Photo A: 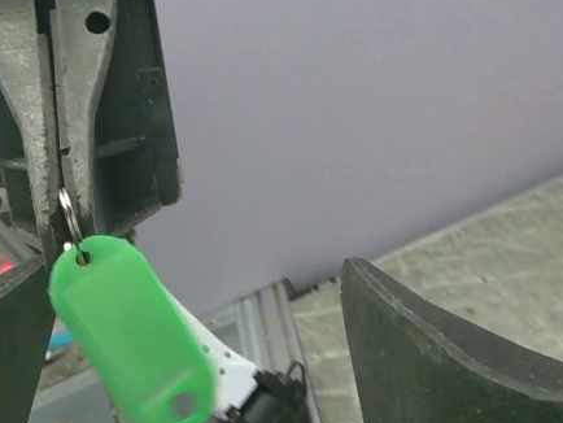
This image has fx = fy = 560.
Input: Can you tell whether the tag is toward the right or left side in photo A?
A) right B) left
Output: B
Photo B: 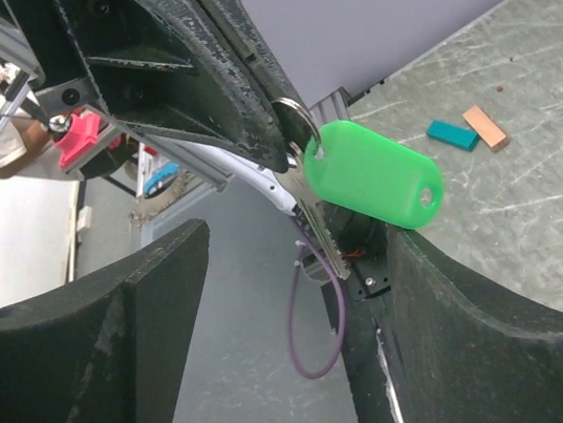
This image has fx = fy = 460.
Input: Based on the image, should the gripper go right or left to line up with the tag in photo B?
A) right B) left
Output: A
